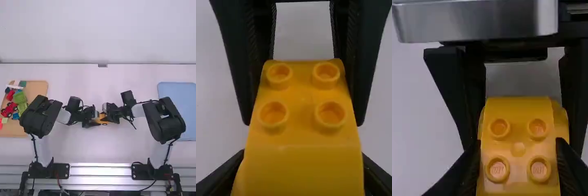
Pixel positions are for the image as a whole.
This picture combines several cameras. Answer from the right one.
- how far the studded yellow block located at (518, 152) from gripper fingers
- 0.009 metres.
